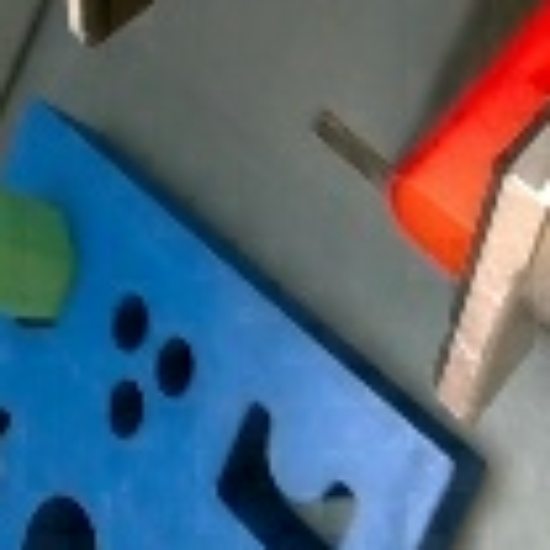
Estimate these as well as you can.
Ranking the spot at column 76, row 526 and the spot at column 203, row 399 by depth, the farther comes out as the spot at column 76, row 526.
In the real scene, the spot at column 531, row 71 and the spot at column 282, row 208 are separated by 12.4 cm, point to point.
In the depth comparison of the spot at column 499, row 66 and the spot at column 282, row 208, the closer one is the spot at column 499, row 66.
